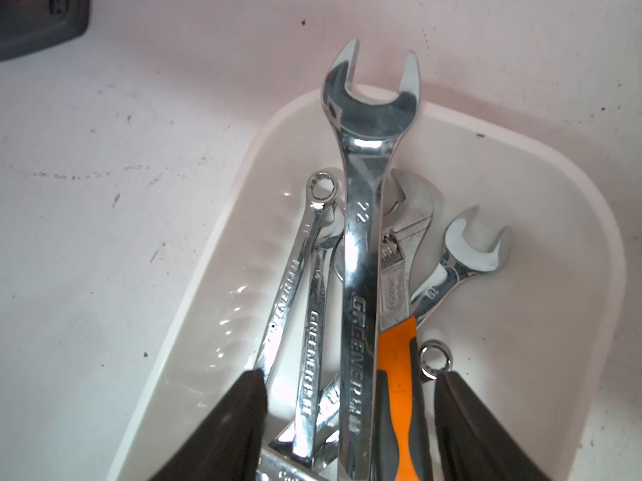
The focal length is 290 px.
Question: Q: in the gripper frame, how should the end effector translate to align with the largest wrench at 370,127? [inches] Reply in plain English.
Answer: The offset is 0 inches right and 3 inches up.

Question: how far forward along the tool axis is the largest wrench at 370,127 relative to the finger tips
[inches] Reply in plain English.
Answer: About 3 inches, forward only.

